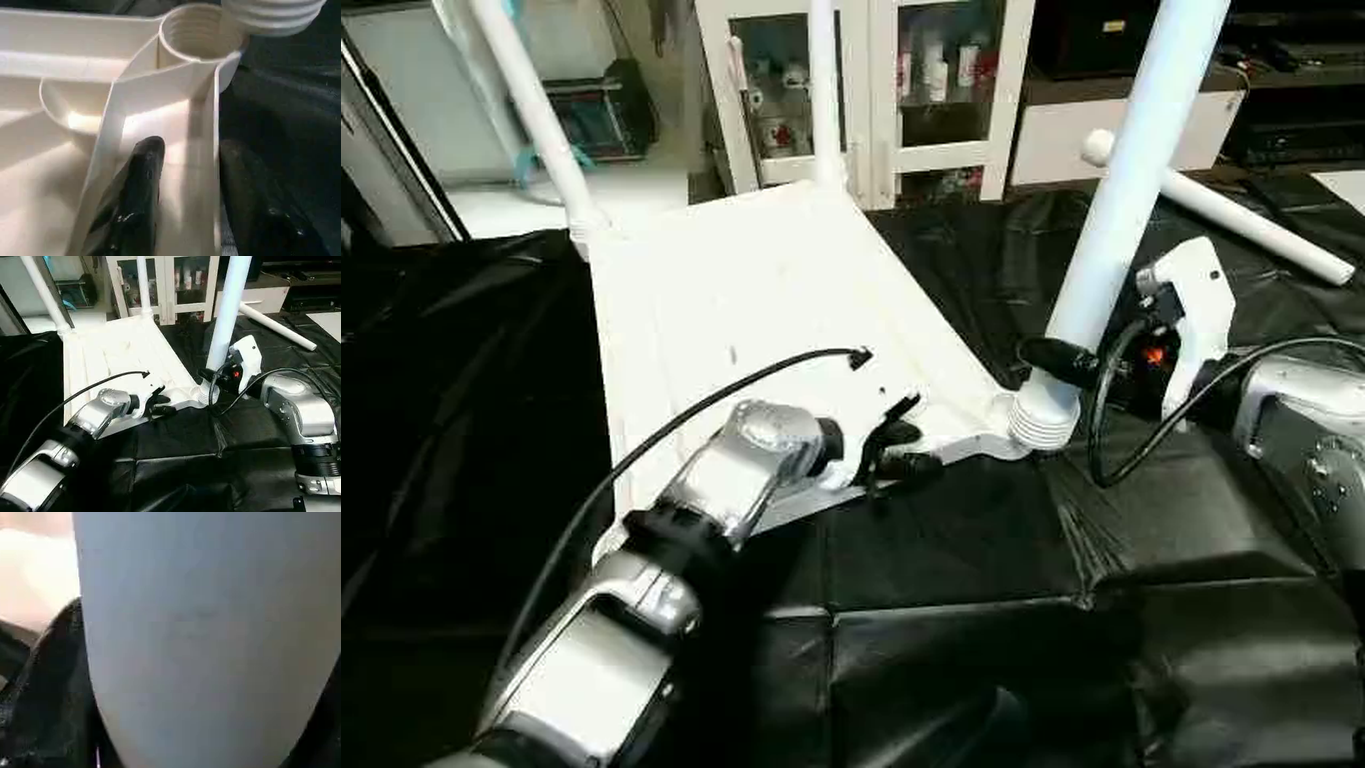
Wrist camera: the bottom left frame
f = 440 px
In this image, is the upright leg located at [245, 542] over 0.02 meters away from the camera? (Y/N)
Y
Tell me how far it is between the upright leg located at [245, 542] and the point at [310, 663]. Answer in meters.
0.024 meters
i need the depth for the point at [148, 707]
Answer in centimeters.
6.6 centimeters
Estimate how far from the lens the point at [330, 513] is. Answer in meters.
0.044 meters
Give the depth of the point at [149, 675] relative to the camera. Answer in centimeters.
6.2 centimeters
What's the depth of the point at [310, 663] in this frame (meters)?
0.062 meters
